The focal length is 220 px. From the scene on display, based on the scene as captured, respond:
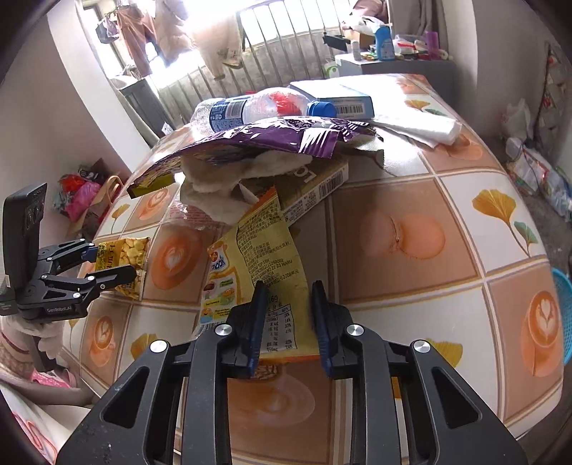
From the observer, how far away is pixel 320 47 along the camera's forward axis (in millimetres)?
1538

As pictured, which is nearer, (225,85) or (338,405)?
(338,405)

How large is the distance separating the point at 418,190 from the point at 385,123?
121 millimetres

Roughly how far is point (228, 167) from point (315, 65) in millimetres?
2276

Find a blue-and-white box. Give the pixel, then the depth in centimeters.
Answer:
(343,97), 20.4 centimeters

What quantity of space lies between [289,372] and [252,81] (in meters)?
2.417

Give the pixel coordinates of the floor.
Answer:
(551, 231)

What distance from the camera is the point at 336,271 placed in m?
0.141

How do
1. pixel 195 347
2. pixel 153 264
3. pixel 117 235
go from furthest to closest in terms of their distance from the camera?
pixel 117 235, pixel 153 264, pixel 195 347

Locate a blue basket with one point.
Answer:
(563, 315)

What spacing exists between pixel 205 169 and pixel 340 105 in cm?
16.5

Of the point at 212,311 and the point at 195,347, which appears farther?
the point at 212,311

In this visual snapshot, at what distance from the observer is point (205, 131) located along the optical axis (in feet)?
0.832

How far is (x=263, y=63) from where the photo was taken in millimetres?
1676

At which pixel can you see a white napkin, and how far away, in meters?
(422, 127), 0.204 meters

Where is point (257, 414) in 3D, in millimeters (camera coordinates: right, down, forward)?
(-21, 106, 98)

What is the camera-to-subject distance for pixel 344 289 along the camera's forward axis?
132 mm

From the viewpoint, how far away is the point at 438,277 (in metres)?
0.117

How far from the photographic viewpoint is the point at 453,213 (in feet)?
0.452

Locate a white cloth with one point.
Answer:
[222, 179]

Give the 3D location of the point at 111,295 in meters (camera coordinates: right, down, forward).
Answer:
(-0.214, 0.071, 0.187)

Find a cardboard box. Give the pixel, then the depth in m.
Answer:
(315,186), 0.160 m

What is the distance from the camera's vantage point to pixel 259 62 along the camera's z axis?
165.9cm
